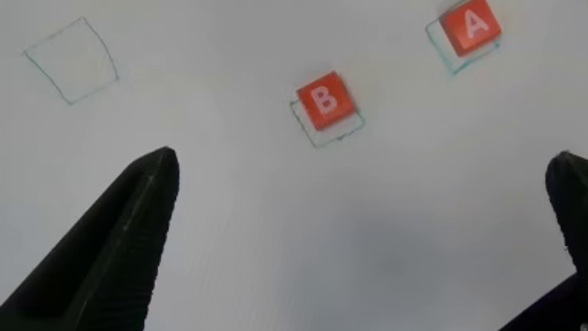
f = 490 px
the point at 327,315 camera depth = 13.6 in
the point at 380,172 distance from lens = 13.6 in
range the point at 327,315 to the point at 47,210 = 8.3 in
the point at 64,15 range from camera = 14.0 in
